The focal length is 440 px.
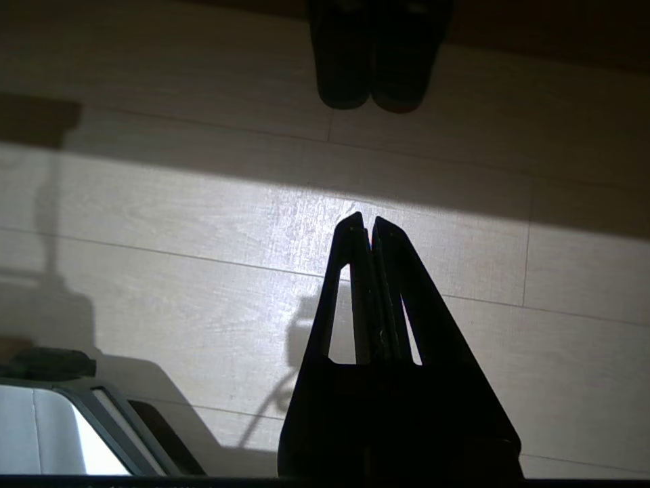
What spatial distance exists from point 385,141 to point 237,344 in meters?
0.35

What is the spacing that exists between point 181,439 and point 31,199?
39.5 cm

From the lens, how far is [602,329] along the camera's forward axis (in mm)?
596

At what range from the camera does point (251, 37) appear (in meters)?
0.66

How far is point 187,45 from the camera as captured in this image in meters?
0.66

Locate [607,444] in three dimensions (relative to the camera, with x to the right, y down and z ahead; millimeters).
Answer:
(383, 272, 574)

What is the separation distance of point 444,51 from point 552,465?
0.61 m

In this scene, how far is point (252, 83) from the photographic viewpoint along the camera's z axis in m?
0.65

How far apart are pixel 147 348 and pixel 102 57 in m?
0.43

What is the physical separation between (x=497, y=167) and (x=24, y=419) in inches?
24.41

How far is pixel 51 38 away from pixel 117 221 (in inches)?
11.93

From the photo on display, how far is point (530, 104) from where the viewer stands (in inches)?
25.42

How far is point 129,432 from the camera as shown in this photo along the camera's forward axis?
386 mm

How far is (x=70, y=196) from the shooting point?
622 mm

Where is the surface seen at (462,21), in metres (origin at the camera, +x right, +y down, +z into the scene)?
(0.212, -0.344, 0.665)

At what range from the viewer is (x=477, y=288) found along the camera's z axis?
60.4cm

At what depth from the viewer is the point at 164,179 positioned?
2.054 feet

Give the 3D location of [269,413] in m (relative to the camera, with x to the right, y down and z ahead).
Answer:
(-0.073, 0.226, 0.579)
